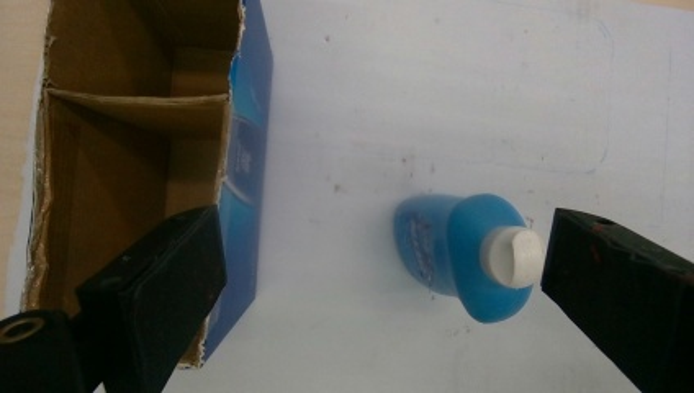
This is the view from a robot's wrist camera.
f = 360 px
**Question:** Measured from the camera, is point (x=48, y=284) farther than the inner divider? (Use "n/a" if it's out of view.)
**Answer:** No.

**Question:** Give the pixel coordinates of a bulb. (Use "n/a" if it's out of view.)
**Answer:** n/a

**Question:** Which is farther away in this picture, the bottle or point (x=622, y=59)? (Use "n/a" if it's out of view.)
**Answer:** I'd go with point (x=622, y=59).

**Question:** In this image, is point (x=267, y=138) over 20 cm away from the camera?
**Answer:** Yes.

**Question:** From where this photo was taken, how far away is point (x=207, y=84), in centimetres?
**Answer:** 33.8 cm from the camera.

